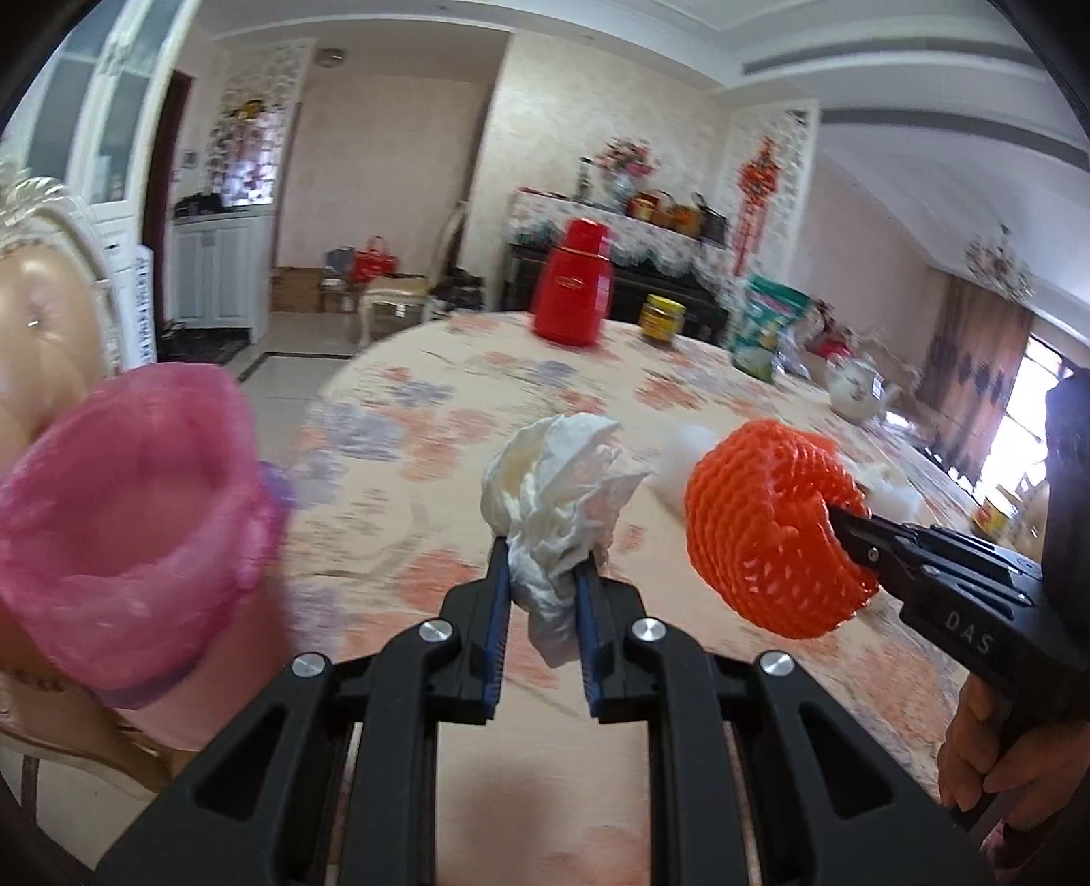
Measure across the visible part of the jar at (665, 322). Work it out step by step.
Real size: about 9.9 cm
Opposite edges: (639, 315), (681, 327)
Size in pixels = sqrt((681 - 639)^2 + (327 - 315)^2) = 44 px
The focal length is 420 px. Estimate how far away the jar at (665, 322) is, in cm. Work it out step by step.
Distance = focal length * real size / size in pixels = 420 * 9.9 / 44 = 94.5 cm
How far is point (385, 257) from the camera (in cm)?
339.4
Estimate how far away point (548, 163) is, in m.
2.33
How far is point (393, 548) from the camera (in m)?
0.24
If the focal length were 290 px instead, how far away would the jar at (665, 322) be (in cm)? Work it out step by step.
Distance = focal length * real size / size in pixels = 290 * 9.9 / 44 = 65.2 cm
